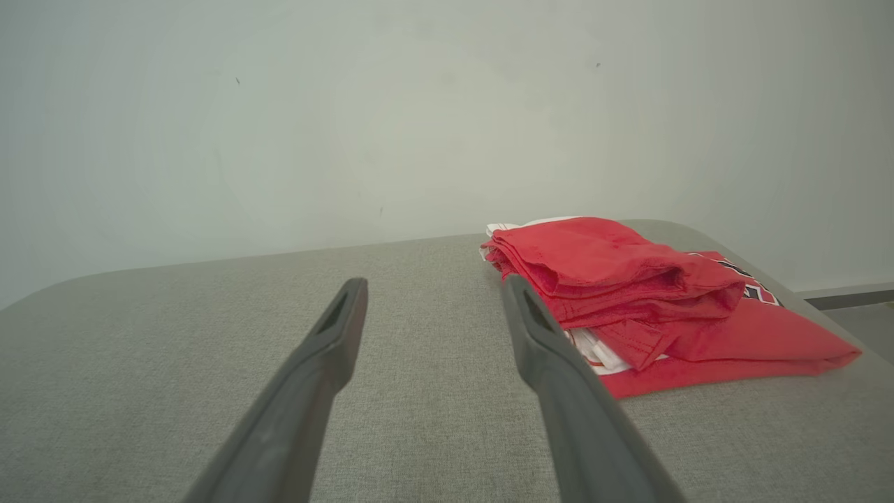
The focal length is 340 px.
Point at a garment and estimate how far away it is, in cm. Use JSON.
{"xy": [662, 350], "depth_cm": 23.5}
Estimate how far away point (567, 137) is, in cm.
56.5
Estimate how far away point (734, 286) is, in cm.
24.0
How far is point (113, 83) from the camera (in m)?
0.53
